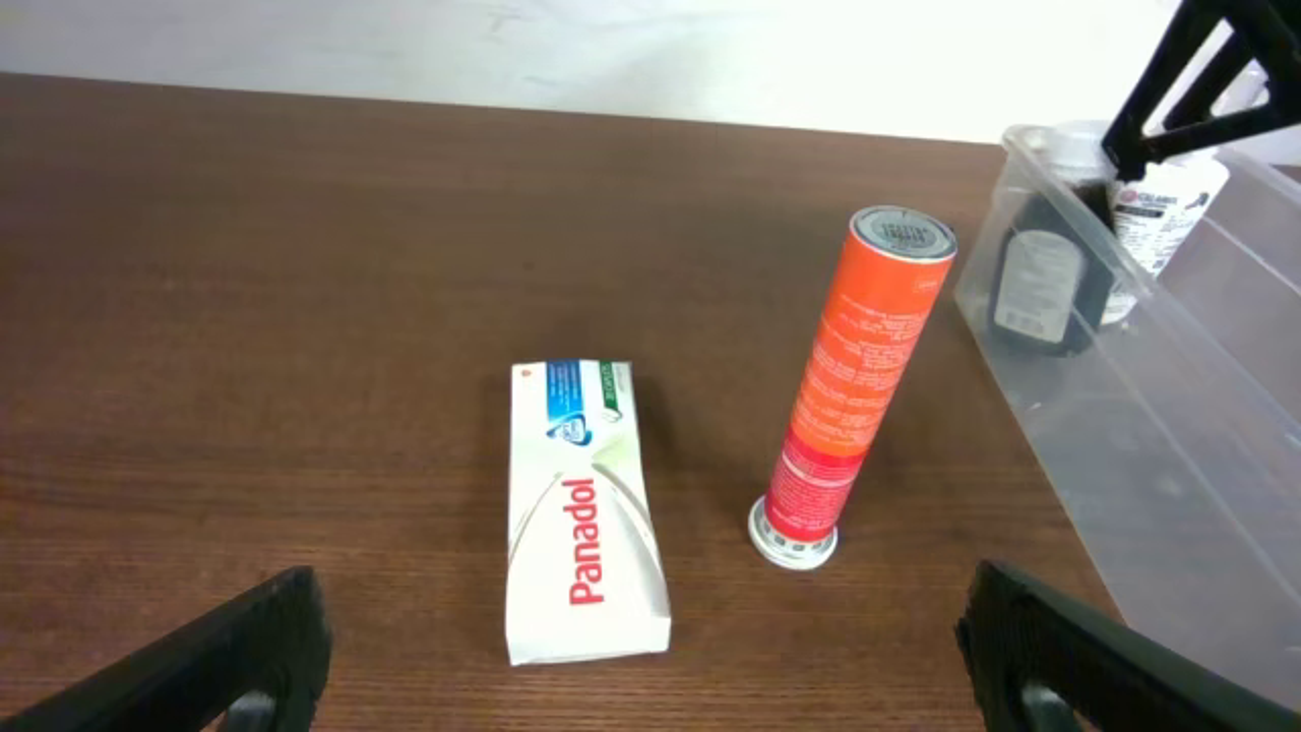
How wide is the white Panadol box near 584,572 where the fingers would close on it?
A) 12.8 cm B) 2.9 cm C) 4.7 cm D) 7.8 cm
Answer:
C) 4.7 cm
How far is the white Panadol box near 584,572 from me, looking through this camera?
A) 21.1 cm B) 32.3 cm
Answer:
A) 21.1 cm
